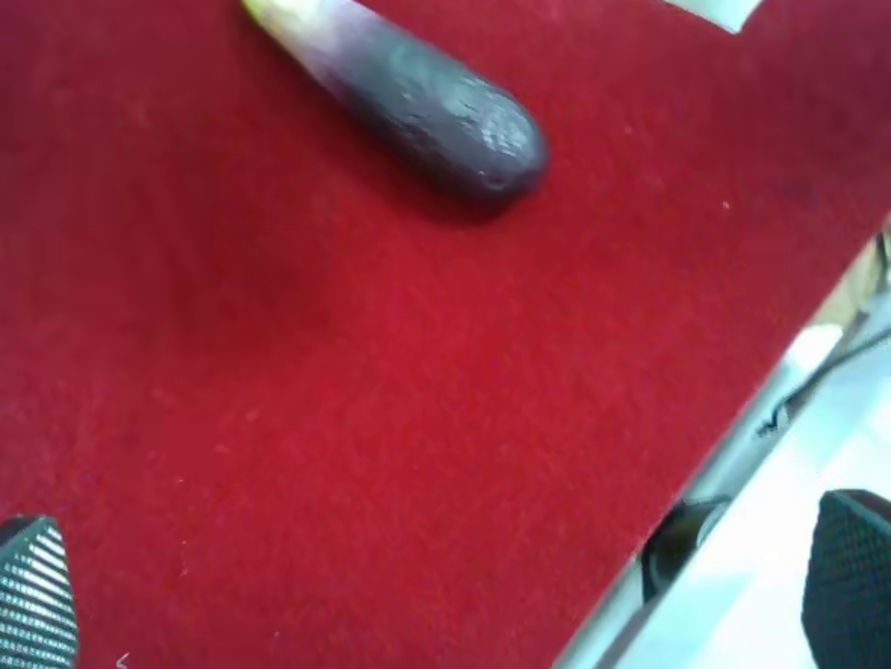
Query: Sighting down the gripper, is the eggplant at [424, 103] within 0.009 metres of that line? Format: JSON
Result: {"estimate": false}
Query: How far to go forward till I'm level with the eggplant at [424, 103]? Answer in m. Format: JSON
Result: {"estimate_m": 0.269}
